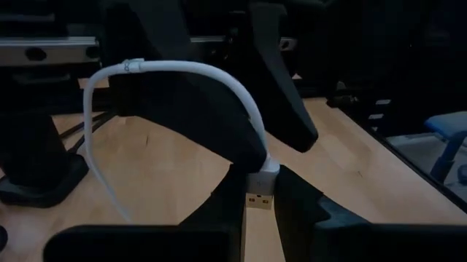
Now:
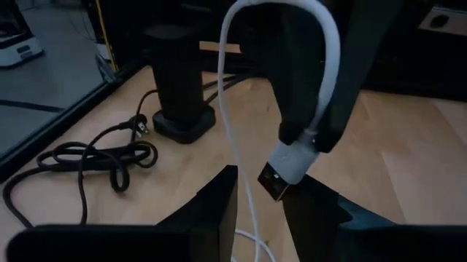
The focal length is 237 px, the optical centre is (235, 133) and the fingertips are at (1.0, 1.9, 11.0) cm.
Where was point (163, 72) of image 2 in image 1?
out of view
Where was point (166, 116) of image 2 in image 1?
[16, 183]
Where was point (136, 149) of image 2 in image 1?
out of view
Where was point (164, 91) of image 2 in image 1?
[6, 156]
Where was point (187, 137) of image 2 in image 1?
[53, 197]
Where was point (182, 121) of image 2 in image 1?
[43, 181]
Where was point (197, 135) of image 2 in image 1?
[67, 191]
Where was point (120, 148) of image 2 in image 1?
out of view
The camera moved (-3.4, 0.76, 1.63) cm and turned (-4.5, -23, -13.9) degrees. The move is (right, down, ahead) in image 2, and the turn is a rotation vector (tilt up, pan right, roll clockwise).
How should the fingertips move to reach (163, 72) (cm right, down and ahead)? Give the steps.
In image 1: out of view, so can't triangulate
Depth by eye ~ 29.2 cm
Right of the camera = (x - centre x) * depth / focal length = (163 - 235) * 29.2 / 237 = -8.9 cm
Down from the camera = (y - centre y) * depth / focal length = (72 - 133) * 29.2 / 237 = -7.5 cm
From the fingertips = (right, down, depth) - fingertips = (-8.9, -7.5, 29.2) - (1.0, 1.9, 11.0) = (-9.9, -9.4, 18.2) cm
Would the fingertips close on that exact spot? no
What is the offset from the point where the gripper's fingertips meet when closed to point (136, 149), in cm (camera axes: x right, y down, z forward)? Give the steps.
In image 1: out of view, so can't triangulate
Depth by eye ~ 31.1 cm
Right of the camera = (x - centre x) * depth / focal length = (136 - 235) * 31.1 / 237 = -13.0 cm
Down from the camera = (y - centre y) * depth / focal length = (149 - 133) * 31.1 / 237 = 2.1 cm
From the fingertips = (right, down, depth) - fingertips = (-13.0, 2.1, 31.1) - (1.0, 1.9, 11.0) = (-14.0, 0.2, 20.1) cm
Would the fingertips close on that exact spot? no
